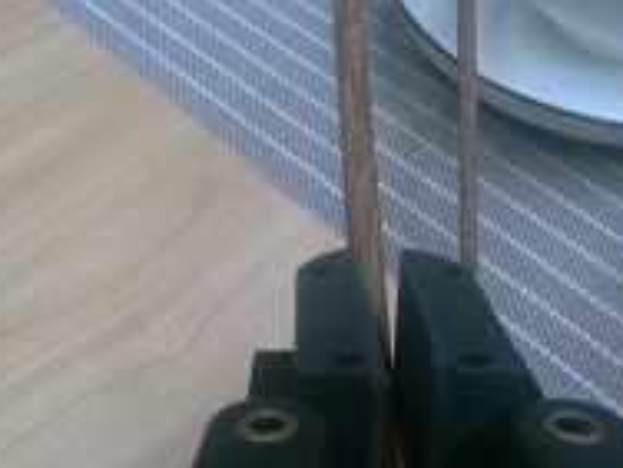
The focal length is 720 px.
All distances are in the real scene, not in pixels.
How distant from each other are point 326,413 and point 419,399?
0.01 metres

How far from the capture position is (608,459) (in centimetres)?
6.5

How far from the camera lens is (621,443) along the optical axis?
0.222 feet

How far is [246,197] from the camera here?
0.25 meters

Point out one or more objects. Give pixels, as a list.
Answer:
- chopstick (359,124)

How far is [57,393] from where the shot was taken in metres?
0.20

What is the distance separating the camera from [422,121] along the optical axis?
26.6cm

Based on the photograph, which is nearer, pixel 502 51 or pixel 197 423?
pixel 197 423

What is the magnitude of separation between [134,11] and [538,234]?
189 millimetres

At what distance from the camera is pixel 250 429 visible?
7.3cm

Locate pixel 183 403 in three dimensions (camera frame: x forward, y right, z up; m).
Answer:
(0.201, -0.036, -0.048)

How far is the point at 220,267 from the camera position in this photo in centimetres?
22.9

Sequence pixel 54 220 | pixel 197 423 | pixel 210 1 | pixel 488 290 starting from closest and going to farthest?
pixel 197 423
pixel 488 290
pixel 54 220
pixel 210 1

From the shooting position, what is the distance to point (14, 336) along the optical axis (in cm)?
21.5

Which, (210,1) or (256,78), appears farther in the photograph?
(210,1)

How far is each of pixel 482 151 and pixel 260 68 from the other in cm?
9.2

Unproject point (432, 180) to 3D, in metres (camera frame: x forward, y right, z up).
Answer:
(0.249, 0.042, 0.018)

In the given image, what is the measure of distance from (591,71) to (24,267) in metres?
0.21
